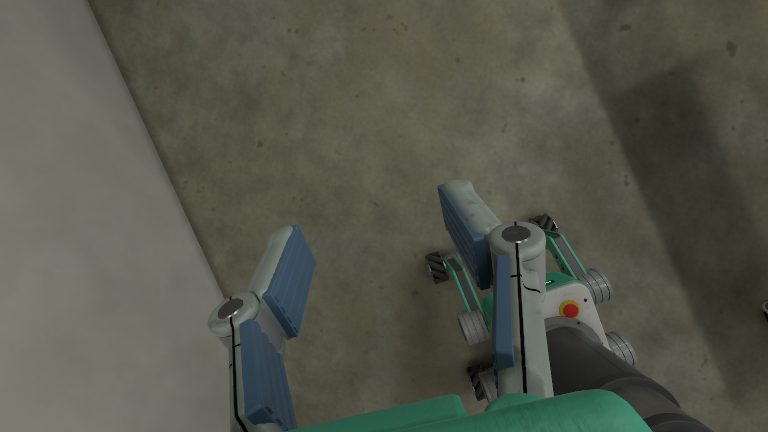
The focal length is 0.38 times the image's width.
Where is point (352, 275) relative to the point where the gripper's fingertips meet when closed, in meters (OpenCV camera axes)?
(-0.116, 0.218, 1.038)

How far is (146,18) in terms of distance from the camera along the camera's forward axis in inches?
46.20

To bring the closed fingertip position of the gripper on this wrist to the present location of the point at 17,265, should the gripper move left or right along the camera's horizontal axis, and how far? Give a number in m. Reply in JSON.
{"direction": "left", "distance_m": 0.768}

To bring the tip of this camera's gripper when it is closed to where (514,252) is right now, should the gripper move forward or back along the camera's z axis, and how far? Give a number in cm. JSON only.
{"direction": "back", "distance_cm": 4.5}

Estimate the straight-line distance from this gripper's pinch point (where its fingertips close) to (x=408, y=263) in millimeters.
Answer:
1041

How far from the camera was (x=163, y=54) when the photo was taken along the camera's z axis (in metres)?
1.175

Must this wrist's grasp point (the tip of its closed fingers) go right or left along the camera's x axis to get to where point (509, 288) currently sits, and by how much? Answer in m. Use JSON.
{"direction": "right", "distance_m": 0.034}

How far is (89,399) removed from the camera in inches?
26.08

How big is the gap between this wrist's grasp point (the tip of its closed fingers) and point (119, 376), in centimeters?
95.7

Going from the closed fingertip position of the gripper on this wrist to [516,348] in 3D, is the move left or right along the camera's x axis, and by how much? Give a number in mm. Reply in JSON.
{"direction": "right", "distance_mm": 30}

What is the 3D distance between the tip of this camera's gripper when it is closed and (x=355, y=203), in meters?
1.033

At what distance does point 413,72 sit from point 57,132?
1.091 meters

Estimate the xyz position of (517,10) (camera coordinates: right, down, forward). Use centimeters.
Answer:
(47.5, -73.2, 108.8)

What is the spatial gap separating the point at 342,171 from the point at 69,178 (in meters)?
0.769

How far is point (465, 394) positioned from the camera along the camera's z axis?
1156 mm

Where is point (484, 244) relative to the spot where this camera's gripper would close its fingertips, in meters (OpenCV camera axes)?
(0.034, -0.001, -0.034)

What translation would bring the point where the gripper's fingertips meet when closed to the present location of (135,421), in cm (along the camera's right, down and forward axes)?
(-58.8, 48.1, 60.1)

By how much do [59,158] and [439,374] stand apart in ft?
4.479

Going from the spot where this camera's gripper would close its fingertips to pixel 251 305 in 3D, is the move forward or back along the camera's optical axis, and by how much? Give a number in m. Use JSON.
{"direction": "back", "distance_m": 0.034}

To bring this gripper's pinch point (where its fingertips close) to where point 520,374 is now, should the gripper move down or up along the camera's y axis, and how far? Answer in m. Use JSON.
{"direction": "down", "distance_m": 0.022}
